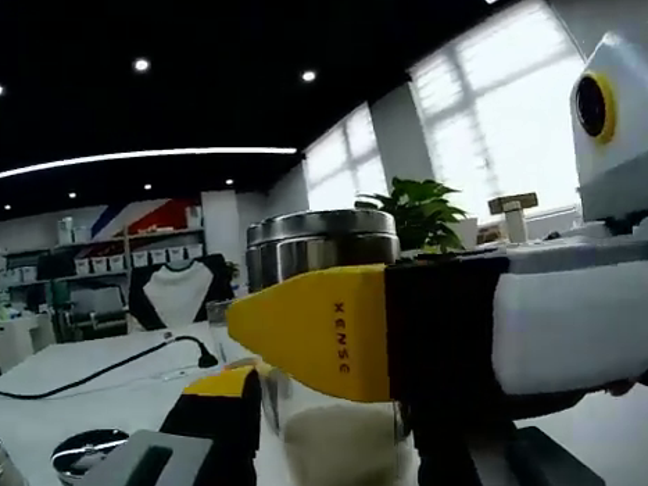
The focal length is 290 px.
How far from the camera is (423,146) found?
2591mm

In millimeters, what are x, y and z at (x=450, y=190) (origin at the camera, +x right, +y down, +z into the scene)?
(380, -157, 813)

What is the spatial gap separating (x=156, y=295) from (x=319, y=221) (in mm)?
1204

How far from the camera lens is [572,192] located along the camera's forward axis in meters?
1.519

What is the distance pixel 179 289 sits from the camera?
1.079 metres

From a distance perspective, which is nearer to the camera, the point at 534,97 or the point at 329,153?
the point at 534,97

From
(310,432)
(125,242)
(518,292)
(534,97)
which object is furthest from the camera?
(125,242)

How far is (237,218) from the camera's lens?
531.7 cm

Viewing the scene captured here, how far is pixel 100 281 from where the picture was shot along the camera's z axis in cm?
380.3

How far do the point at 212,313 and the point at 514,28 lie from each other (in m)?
2.806

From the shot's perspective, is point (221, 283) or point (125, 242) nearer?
point (221, 283)

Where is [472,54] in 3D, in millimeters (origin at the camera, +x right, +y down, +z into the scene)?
(1306, -1685, 1958)

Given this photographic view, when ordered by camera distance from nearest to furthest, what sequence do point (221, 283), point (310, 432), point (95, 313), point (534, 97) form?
point (310, 432) → point (221, 283) → point (534, 97) → point (95, 313)

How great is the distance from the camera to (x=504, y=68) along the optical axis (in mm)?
1752

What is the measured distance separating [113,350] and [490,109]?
9.110 ft

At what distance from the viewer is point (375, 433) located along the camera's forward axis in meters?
0.080

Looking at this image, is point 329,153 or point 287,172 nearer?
point 329,153

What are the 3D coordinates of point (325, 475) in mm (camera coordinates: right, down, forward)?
(-1, 85, 82)

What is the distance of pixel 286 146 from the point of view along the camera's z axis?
4118mm

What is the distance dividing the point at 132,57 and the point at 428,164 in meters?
3.056

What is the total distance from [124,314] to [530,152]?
5380mm

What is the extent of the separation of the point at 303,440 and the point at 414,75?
320.1cm

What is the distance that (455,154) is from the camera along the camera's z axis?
2.354 meters
